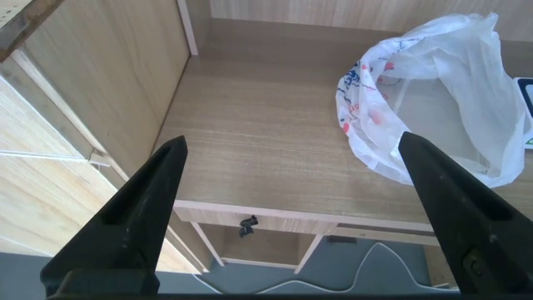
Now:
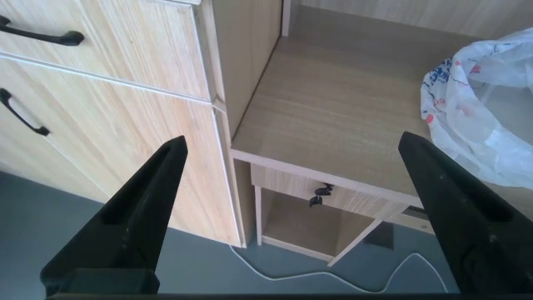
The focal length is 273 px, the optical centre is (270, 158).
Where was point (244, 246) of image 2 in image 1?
[206, 271]
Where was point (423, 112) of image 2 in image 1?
[340, 120]
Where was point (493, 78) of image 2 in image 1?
[407, 73]
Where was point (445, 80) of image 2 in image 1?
[358, 84]
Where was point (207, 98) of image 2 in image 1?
[79, 156]
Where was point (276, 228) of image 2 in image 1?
[235, 248]
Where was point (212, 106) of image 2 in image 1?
[90, 162]
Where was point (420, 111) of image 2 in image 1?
[338, 119]
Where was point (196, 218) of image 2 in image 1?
hidden
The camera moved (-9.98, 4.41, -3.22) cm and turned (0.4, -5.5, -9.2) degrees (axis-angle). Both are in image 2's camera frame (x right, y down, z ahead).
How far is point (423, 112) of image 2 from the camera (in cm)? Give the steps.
In image 1: (340, 120)
Lens distortion: small
Corrected for the turn = (340, 120) rotated by (-0.4, 5.5, 9.2) degrees = (374, 135)
Disparity in x = 374 - 423 = -49 px
Pixels from centre = 374 - 270 = 104 px
Depth = (focal length · move right - pixels from centre · move ahead) / disparity = (273 · (-9.98) - 104 · (-3.22)) / (-49) = (-2724.54 - (-334.88)) / (-49) = -2389.66 / (-49) = 48.8 cm
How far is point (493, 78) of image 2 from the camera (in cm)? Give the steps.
In image 1: (407, 73)
Lens distortion: small
Corrected for the turn = (407, 73) rotated by (-0.4, 5.5, 9.2) degrees = (454, 97)
Disparity in x = 454 - 493 = -39 px
Pixels from centre = 454 - 270 = 184 px
Depth = (focal length · move right - pixels from centre · move ahead) / disparity = (273 · (-9.98) - 184 · (-3.22)) / (-39) = (-2724.54 - (-592.48)) / (-39) = -2132.06 / (-39) = 54.7 cm
